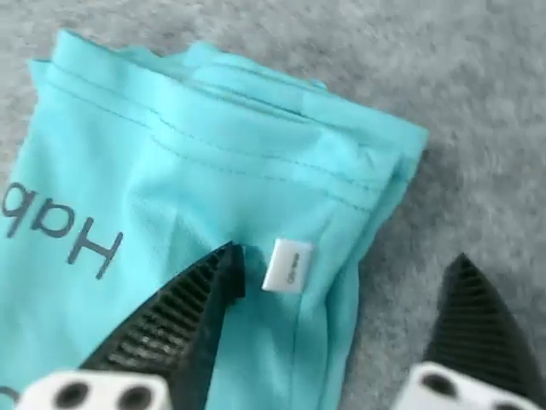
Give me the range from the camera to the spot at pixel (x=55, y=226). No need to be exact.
15 cm
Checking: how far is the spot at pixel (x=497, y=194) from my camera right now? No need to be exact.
13 cm
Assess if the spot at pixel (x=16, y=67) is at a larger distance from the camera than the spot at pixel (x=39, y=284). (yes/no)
yes
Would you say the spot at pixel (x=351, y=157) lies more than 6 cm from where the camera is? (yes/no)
yes
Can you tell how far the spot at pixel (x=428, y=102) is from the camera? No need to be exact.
14 cm
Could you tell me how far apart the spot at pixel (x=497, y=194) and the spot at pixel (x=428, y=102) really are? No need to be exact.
4 cm
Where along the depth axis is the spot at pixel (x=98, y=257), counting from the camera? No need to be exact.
15 cm
